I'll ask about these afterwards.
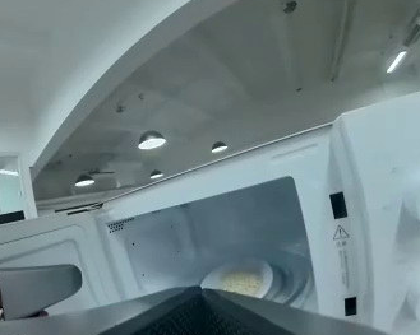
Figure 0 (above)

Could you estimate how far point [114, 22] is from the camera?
Looks like 1.269m.
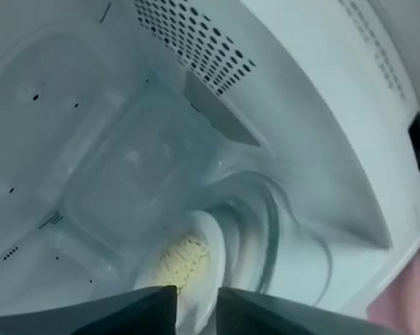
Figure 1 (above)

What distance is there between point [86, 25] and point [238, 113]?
roughly 0.103m
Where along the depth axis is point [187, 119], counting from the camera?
Around 0.288m.
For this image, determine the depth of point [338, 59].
The camera is 0.043m from point [338, 59].
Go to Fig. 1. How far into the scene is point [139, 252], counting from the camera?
I'd estimate 0.313m.
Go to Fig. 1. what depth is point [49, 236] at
It's 0.232m away.
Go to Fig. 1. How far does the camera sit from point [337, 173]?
The depth is 0.070m.
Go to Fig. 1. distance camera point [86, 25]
Roughly 0.085m.
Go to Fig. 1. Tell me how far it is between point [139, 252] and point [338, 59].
0.362m
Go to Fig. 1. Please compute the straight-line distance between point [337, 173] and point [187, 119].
Roughly 0.245m.
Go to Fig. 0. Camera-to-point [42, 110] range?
1.942m or so.
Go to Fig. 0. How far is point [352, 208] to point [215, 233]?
It's about 0.386m.
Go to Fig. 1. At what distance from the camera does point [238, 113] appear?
0.119m, roughly.
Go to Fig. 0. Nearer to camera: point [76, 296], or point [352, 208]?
Point [352, 208] is in front.
